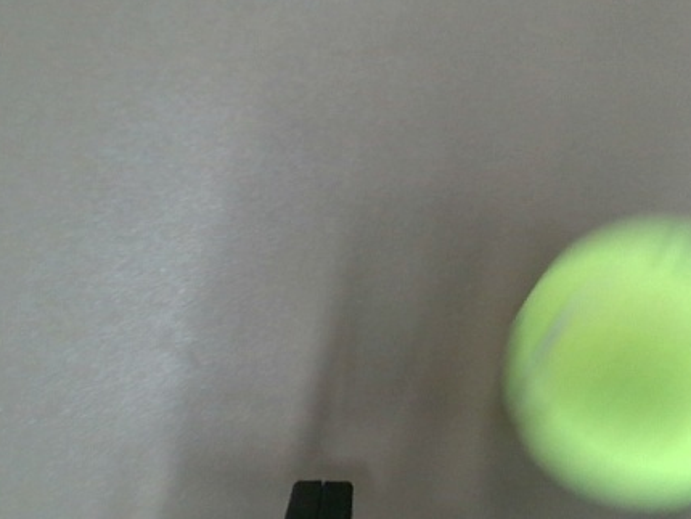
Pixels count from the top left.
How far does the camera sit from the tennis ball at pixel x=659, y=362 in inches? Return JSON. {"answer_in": 5.9}
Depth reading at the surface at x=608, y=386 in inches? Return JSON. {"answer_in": 5.9}
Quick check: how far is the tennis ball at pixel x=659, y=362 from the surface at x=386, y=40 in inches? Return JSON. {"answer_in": 4.4}
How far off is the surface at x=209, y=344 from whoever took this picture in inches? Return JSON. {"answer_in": 6.7}
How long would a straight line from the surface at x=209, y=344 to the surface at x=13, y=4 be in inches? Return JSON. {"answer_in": 4.2}
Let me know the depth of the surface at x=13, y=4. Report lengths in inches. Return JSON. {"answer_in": 6.8}
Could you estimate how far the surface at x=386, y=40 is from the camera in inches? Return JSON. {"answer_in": 7.0}
